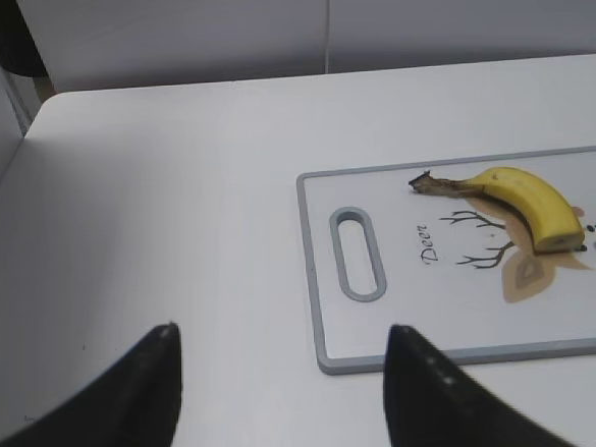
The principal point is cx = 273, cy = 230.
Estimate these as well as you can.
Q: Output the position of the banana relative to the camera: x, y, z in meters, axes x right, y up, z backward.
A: (0.239, 0.003, -0.430)
